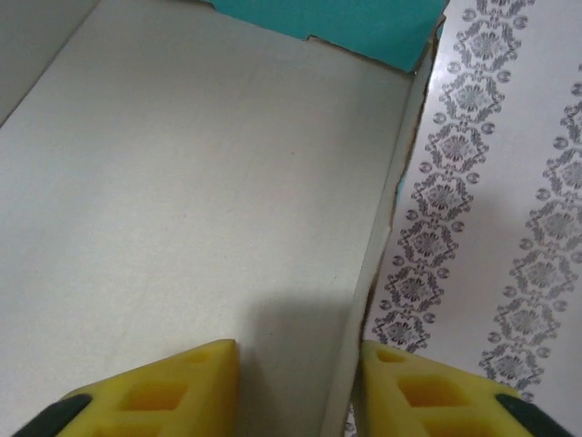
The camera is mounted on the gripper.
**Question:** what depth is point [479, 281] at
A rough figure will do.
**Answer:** Roughly 433 millimetres.

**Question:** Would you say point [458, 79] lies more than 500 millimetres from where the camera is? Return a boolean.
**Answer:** False

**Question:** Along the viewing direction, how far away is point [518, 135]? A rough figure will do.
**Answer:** Roughly 409 millimetres.

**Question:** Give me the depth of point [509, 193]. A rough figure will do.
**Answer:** Roughly 417 millimetres.

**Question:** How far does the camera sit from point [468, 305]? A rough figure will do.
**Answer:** Roughly 438 millimetres.

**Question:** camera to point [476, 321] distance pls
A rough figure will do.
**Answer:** Roughly 437 millimetres.

